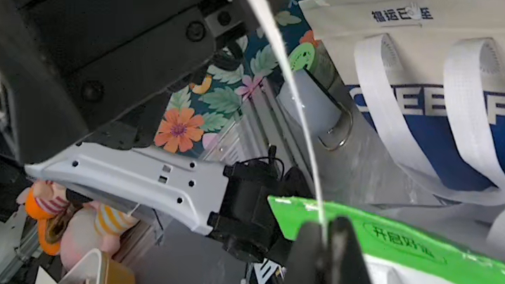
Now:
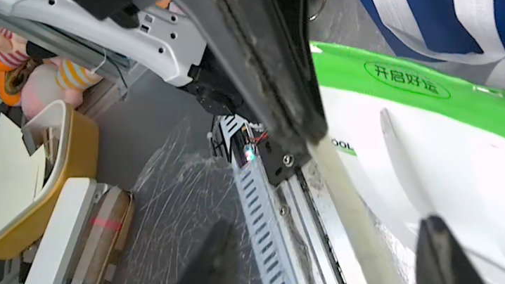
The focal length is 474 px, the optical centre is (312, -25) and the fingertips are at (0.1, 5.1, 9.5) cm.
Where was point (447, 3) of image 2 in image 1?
[452, 141]
